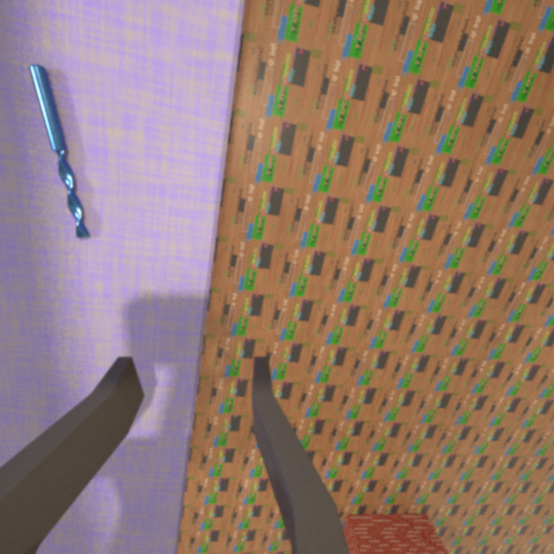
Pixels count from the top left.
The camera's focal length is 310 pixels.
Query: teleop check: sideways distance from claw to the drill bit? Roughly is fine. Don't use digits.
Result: six centimetres left
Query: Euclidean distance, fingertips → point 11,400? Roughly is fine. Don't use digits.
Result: twelve centimetres
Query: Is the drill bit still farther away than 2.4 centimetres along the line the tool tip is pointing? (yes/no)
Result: yes
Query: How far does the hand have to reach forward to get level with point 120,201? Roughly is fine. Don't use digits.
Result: five centimetres
